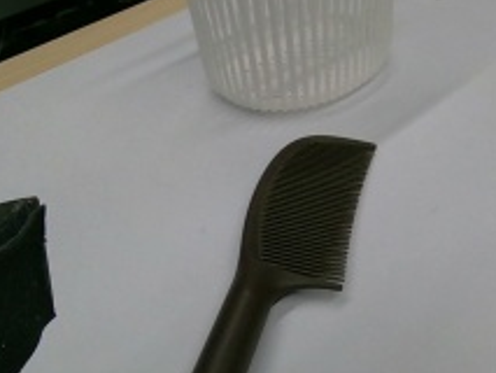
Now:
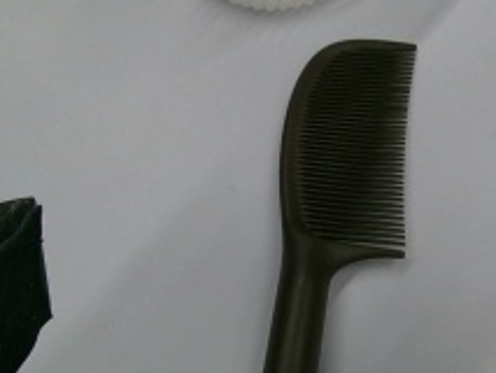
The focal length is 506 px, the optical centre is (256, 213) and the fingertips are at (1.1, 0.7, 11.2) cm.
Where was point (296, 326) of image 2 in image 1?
[234, 331]
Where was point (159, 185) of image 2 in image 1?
[141, 221]
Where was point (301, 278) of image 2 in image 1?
[247, 292]
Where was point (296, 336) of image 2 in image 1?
[233, 340]
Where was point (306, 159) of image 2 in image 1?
[270, 209]
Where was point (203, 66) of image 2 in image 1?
[200, 143]
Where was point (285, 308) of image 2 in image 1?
[227, 316]
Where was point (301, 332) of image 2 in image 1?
[238, 337]
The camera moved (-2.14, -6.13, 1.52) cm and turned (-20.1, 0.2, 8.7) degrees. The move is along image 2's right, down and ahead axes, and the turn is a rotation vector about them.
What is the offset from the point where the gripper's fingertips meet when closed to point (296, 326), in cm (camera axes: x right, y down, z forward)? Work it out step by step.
Same point in image 1: (234, 331)
Lens distortion: small
Corrected for the turn = (234, 331) rotated by (20.1, -0.2, -8.7) degrees = (237, 154)
Disparity in y = 154 - 326 = -172 px
Pixels from centre = 154 - 213 = -59 px
Depth = (focal length * move down - pixels from centre * move ahead) / disparity = (506 * (-6.13) - (-59) * 1.52) / (-172) = (-3101.78 - (-89.68)) / (-172) = -3012.1 / (-172) = 17.5 cm
Right of the camera = (x - centre x) * depth / focal length = (296 - 256) * 17.5 / 506 = 1.4 cm
Down from the camera = (y - centre y) * depth / focal length = (326 - 213) * 17.5 / 506 = 3.9 cm
Offset = (right, down, depth) - fingertips = (1.4, 3.9, 17.5) - (1.1, 0.7, 11.2) = (0.3, 3.2, 6.3) cm
Between the fingers? no
